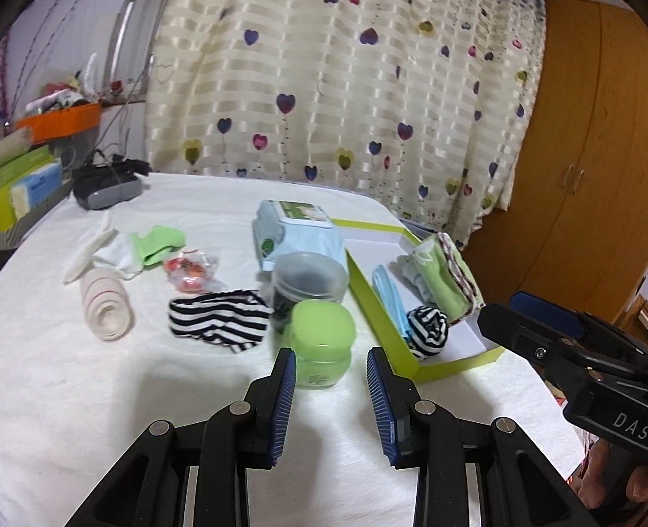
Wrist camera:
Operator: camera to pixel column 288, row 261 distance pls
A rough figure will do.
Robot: 0.25 meters
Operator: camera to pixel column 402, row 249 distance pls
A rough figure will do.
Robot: 0.47 meters
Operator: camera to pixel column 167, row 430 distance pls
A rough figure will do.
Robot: 0.06 meters
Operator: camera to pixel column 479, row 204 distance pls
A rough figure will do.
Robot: 0.95 meters
